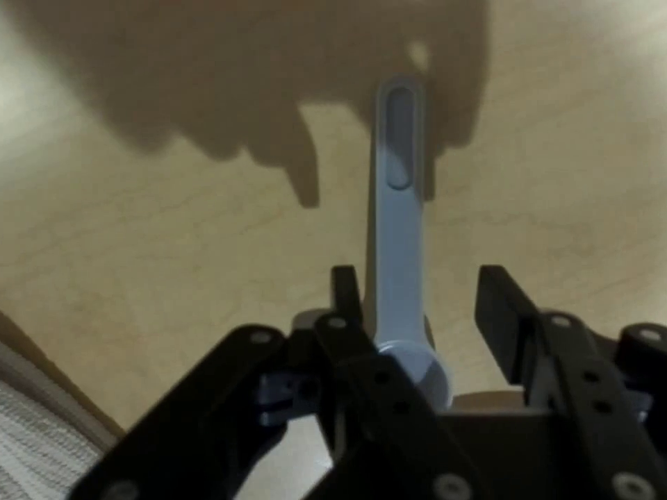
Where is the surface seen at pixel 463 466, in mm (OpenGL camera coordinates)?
(19, -31, -74)

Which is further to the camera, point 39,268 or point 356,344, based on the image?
point 39,268

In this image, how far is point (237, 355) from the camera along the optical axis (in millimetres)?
111

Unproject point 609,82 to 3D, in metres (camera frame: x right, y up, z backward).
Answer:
(0.119, 0.072, -0.220)

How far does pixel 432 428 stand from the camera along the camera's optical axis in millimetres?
82

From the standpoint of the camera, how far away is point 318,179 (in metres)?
0.216

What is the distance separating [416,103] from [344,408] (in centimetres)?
14.7

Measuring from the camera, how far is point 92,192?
0.210 m

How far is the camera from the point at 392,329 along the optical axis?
209mm

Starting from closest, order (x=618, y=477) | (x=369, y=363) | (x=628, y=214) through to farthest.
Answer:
(x=618, y=477)
(x=369, y=363)
(x=628, y=214)

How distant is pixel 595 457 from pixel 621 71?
0.654 ft

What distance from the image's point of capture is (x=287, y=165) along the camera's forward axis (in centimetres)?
21.5

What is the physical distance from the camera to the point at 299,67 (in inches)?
8.24

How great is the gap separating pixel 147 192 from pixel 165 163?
1.4cm

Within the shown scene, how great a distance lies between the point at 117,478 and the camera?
79 millimetres

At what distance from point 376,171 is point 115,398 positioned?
15.0cm

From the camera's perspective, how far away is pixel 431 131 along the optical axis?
0.714 feet

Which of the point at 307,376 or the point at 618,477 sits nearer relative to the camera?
the point at 618,477

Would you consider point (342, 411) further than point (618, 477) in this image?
Yes

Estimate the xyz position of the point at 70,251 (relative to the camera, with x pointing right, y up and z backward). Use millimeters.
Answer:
(-110, 0, -212)

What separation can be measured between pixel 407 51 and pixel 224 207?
0.330 feet

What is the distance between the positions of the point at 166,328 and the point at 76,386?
0.153ft

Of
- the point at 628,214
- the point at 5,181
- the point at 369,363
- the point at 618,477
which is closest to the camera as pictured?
the point at 618,477
